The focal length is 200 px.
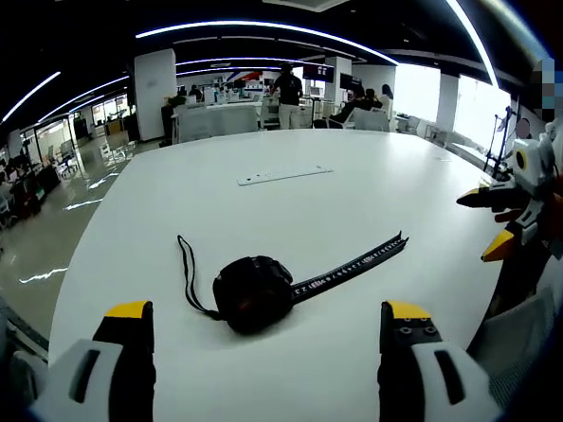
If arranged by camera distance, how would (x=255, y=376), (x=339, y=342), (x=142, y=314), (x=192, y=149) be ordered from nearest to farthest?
(x=142, y=314), (x=255, y=376), (x=339, y=342), (x=192, y=149)

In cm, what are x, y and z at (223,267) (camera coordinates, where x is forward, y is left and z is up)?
(28.9, 8.9, -8.6)

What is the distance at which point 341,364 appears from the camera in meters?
0.169

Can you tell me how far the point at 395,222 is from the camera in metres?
0.391

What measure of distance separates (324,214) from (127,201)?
0.521 meters

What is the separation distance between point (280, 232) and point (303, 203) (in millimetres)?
109

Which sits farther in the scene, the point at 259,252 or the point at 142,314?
the point at 259,252

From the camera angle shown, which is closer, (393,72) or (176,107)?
(176,107)

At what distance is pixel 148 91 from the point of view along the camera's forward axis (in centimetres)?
349.7

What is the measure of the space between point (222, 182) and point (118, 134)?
5582 millimetres

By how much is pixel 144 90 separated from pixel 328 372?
225.49 inches

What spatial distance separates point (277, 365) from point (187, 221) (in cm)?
31.4

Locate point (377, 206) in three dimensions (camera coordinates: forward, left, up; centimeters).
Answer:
(44.4, -23.2, 1.1)

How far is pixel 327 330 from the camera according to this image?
0.209 meters

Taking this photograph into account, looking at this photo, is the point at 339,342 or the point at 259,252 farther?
the point at 259,252

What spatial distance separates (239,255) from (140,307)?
9.19 inches

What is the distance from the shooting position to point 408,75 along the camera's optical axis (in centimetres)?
405.5

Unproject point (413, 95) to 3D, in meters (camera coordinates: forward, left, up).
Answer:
(4.175, -3.898, 3.395)

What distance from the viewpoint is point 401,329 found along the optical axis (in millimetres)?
70

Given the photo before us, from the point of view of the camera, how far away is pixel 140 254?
0.290 m

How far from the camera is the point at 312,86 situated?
3274 millimetres

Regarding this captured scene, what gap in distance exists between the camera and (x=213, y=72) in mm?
5042

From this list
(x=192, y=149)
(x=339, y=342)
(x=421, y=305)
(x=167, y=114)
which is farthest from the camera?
(x=167, y=114)
